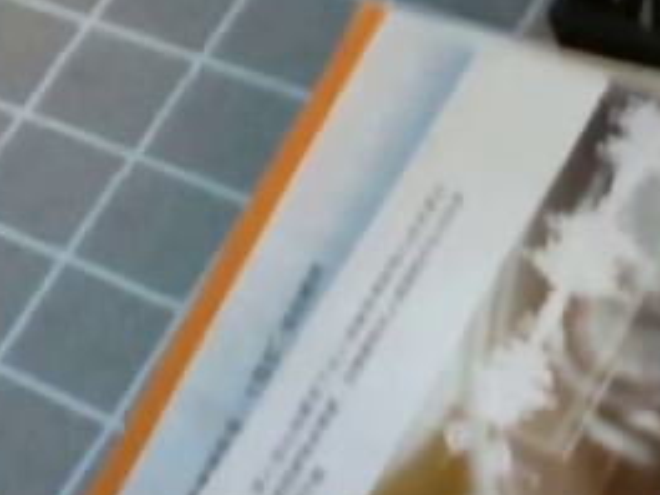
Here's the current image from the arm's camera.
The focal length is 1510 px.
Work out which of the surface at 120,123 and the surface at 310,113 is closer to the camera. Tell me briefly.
the surface at 310,113
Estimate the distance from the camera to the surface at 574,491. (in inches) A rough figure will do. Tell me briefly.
Looks like 10 in.
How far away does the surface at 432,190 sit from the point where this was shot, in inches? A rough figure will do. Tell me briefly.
Estimated at 12 in.
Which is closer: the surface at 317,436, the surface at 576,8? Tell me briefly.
The surface at 317,436.
